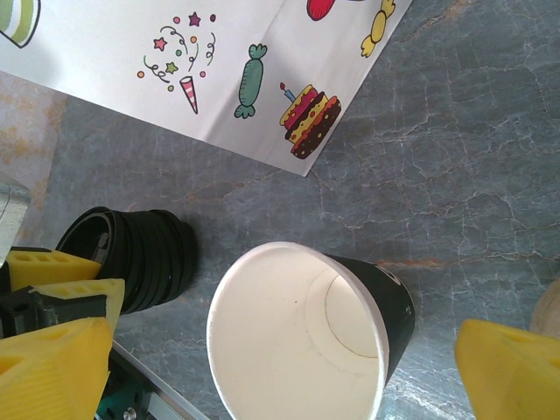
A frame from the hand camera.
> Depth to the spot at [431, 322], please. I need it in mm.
210 mm.
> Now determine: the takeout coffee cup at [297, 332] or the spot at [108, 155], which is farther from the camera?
The spot at [108, 155].
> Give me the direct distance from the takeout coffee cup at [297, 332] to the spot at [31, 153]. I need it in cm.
58.9 cm.
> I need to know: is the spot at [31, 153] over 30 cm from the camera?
Yes.
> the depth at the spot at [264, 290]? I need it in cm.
18.3 cm.
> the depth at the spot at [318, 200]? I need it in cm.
26.4 cm.
